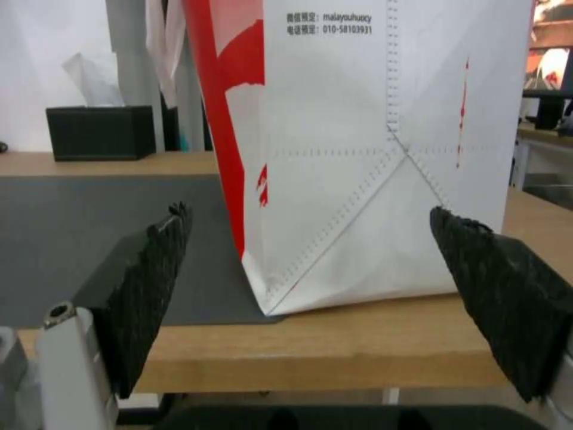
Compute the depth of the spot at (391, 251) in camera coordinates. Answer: 20.8 centimetres
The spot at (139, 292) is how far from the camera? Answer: 8.8 centimetres
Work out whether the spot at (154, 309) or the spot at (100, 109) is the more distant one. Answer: The spot at (100, 109)
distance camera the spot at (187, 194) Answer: 48.3 centimetres
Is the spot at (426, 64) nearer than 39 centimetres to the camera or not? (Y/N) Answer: Y
